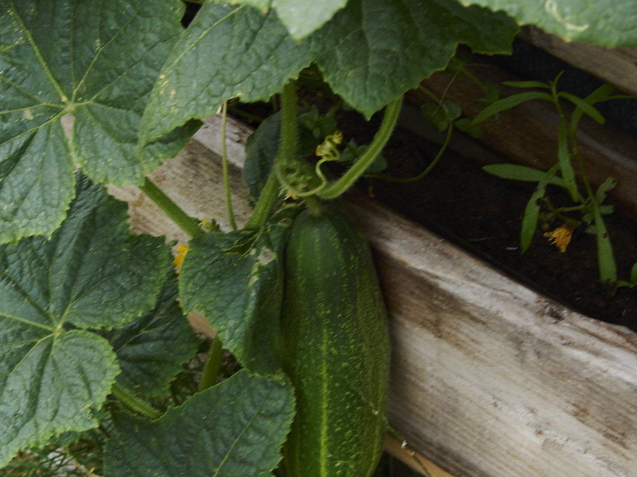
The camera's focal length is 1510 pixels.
- Edge to edge, how wide is the small green plant at (562,174)? Tell me briefly.
- Looks like 100 millimeters.
- Set the gripper width for the green stem at (226,175): how wide is it? Tell me briefly.
- 4 millimeters or so.
- What's the range from the camera to the small green plant at (562,174)? Answer in a sentence.
- I'd estimate 976 millimeters.
- How much distance separates the camera from the green stem at (226,175)? Answer in a sentence.
- It's about 923 millimeters away.
- How much is the distance from the green stem at (226,175) to the small green plant at (562,174)? Answer in a sentence.
- They're about 221 millimeters apart.
